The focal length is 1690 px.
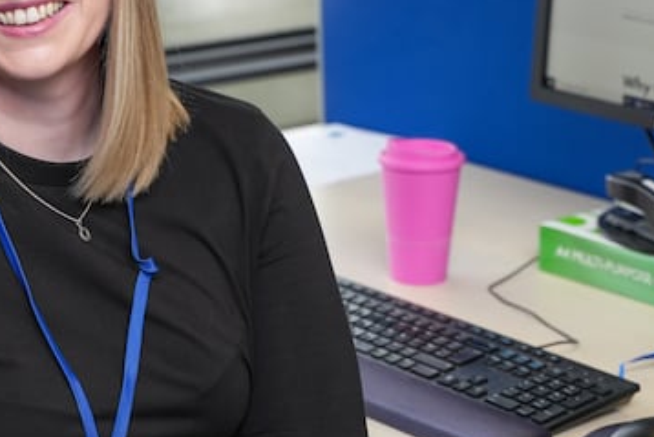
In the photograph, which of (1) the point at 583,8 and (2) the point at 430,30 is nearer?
(1) the point at 583,8

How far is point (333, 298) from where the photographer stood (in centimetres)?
147

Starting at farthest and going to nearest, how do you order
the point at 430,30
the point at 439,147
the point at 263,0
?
the point at 263,0 > the point at 430,30 > the point at 439,147

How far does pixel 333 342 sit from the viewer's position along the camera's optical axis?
4.74 ft

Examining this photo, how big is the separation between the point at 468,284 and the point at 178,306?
1.71ft

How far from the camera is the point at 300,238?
1465 mm

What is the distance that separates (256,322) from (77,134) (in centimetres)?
23

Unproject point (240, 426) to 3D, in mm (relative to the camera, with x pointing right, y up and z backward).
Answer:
(-74, -177, -1445)

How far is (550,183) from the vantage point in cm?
225

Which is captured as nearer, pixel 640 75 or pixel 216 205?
pixel 216 205

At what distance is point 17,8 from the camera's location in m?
1.37

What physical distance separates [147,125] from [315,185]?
74 centimetres

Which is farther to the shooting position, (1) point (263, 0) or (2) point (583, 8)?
(1) point (263, 0)

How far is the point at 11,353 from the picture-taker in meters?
1.32

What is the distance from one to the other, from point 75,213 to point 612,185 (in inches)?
28.6

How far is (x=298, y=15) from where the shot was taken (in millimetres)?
3088

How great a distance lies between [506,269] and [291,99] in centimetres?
121

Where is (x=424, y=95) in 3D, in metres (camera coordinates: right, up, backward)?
(0.14, 0.17, -2.39)

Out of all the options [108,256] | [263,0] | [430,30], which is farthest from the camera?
[263,0]

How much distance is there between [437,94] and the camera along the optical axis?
7.79 ft

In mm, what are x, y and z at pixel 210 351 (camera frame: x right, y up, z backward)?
(-97, -111, -1406)

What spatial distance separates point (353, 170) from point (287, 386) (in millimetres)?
834

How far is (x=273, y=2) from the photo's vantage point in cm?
310
